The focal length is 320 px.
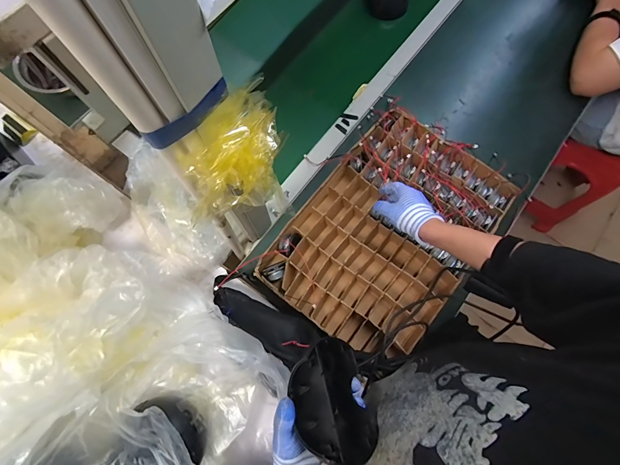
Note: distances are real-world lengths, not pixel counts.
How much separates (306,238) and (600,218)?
5.703 feet

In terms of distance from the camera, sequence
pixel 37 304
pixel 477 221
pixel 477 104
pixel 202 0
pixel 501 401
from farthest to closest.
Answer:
1. pixel 477 104
2. pixel 477 221
3. pixel 37 304
4. pixel 501 401
5. pixel 202 0

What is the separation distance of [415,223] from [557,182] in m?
1.630

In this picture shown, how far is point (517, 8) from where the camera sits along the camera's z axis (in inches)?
36.94

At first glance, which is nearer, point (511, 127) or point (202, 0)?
point (202, 0)

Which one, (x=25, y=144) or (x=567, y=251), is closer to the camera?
(x=567, y=251)

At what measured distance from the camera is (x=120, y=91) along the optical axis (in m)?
0.200

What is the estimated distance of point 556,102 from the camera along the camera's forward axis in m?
0.826

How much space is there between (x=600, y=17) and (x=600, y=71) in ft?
0.656

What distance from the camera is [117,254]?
1.861 feet

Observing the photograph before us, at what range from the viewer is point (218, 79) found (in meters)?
0.248

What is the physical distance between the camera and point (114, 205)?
62.0 centimetres

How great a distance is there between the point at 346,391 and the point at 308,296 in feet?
0.638

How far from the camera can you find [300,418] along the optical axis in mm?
368

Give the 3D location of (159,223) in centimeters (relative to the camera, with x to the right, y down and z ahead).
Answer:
(-29.3, -1.8, 62.7)

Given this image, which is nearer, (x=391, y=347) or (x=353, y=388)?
(x=353, y=388)

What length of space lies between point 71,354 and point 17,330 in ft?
0.230

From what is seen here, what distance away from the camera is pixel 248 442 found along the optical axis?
1.818 ft

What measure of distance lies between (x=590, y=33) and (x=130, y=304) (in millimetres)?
1217

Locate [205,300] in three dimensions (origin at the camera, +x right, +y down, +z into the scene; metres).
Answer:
(-0.182, 0.118, 0.561)

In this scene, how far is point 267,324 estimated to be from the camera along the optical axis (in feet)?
1.749

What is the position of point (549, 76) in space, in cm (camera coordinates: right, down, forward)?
(61.9, -40.2, 83.3)

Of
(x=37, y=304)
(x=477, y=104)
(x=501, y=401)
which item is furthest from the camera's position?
(x=477, y=104)
